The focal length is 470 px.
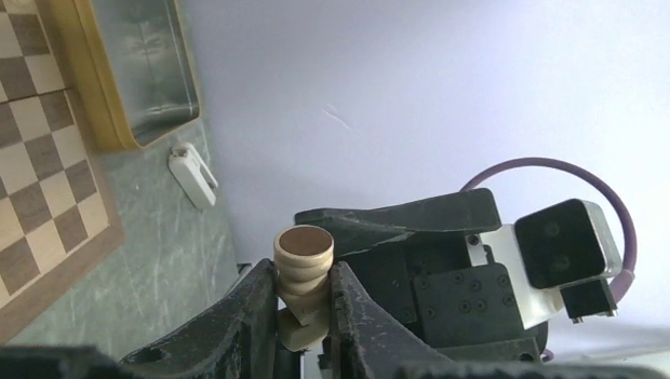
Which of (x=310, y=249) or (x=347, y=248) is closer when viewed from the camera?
(x=310, y=249)

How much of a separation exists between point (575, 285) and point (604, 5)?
664 mm

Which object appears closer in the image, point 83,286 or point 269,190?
point 83,286

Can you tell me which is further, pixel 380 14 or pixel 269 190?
pixel 269 190

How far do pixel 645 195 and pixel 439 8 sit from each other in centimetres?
49.0

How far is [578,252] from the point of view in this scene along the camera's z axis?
238mm

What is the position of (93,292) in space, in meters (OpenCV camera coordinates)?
(-0.223, 0.095, 0.419)

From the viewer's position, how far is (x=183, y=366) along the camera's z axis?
6.4 cm

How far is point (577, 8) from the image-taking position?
735 mm

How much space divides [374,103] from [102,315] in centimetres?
52.9

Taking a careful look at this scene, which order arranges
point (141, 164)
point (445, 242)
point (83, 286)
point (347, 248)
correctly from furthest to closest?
point (141, 164) > point (83, 286) > point (445, 242) > point (347, 248)

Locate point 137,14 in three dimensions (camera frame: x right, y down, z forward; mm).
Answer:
(-233, -206, 551)

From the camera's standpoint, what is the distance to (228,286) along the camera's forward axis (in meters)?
0.752

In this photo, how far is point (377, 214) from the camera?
0.199m

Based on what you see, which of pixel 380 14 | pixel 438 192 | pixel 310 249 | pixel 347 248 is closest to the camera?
pixel 310 249

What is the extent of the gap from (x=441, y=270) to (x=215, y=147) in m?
0.651

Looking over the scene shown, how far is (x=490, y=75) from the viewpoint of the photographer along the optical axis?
76.5 centimetres

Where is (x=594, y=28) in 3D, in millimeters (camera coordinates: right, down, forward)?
(405, -251, 743)

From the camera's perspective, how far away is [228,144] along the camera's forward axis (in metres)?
0.823

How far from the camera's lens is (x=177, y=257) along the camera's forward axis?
59.0cm

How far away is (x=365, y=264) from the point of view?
23.8 cm

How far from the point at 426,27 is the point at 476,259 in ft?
1.944

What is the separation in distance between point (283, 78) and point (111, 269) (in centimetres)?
45.2
